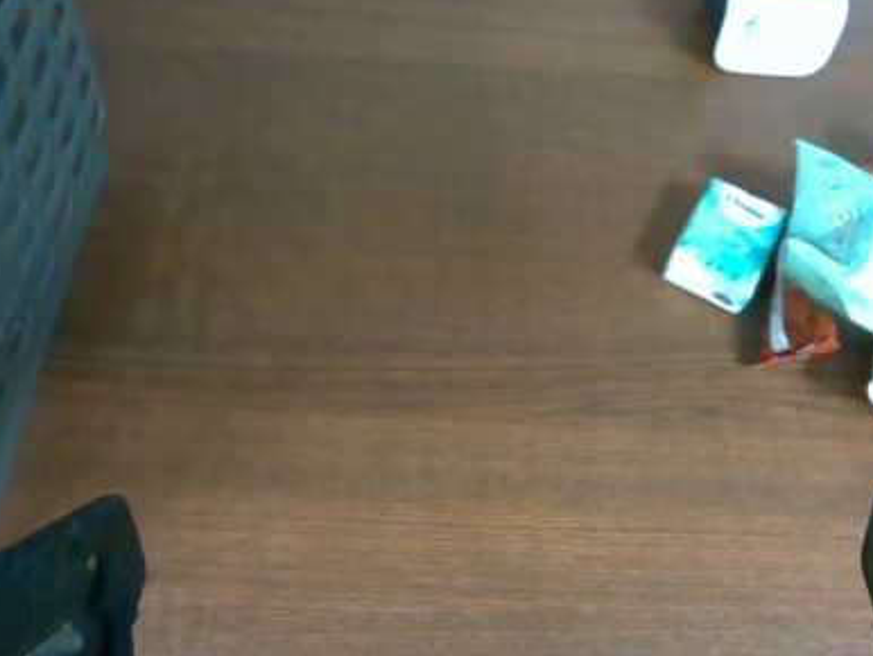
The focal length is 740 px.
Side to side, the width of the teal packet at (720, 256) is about 5.1 centimeters.
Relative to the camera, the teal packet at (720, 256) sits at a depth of 43.9 centimeters.
